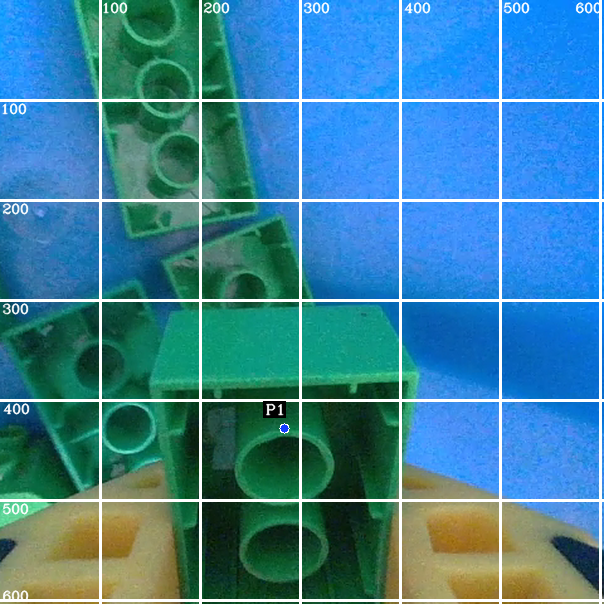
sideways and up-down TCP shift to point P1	right by 0.1 cm and up by 2.7 cm
